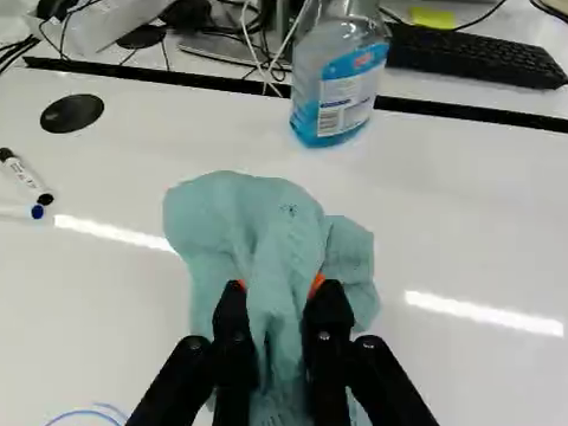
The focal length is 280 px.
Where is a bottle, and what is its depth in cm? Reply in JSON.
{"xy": [341, 38], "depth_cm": 27.3}
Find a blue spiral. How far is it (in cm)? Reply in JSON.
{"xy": [98, 423], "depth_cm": 21.6}
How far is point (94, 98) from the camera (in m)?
0.430
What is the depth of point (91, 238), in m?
0.302
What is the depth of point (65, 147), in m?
0.377
